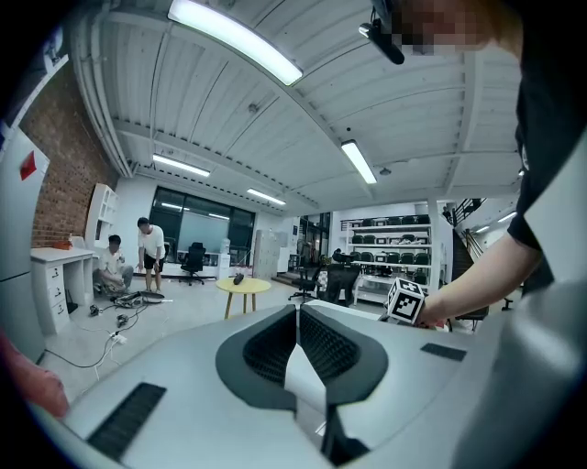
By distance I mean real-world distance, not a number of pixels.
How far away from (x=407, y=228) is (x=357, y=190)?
1.634 metres

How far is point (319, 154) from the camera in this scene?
2336 mm

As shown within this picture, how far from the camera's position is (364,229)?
11.281 feet

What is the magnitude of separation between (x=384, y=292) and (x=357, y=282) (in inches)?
39.42

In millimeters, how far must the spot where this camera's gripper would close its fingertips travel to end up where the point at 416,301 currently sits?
295

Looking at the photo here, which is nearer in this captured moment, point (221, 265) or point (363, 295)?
point (363, 295)

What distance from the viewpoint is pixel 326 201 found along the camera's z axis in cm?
456.1

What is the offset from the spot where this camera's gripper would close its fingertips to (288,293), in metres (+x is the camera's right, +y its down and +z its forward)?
(-0.231, 1.495, 3.476)

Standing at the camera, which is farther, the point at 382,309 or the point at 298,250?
the point at 298,250

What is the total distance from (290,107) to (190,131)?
1754 mm

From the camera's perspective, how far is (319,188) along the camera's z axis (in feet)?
12.143

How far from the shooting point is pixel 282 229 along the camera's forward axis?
18.973ft

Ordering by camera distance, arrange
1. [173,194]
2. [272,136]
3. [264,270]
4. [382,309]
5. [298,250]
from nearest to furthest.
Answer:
[272,136] → [382,309] → [173,194] → [264,270] → [298,250]

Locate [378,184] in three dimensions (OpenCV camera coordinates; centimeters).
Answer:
(201.0, -128.1, 303.0)

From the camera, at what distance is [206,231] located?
4083mm

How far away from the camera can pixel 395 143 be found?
169.4cm

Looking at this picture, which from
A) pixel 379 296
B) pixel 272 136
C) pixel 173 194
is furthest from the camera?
pixel 173 194

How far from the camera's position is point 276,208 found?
5367 millimetres

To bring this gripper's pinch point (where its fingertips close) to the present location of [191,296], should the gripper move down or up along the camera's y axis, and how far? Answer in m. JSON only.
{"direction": "down", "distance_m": 1.204}

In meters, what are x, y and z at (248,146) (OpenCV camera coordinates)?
(-0.891, -1.659, 2.210)

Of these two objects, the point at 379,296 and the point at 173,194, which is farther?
the point at 173,194

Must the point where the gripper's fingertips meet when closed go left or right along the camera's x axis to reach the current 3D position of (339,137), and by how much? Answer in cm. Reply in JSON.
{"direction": "right", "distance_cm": 66.9}

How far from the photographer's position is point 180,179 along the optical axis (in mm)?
3254

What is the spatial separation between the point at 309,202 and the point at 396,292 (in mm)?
4532

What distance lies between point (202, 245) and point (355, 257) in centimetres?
438.0

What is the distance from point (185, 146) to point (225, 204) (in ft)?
8.990

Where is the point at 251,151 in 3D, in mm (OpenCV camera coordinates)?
(-866, -1639, 2369)
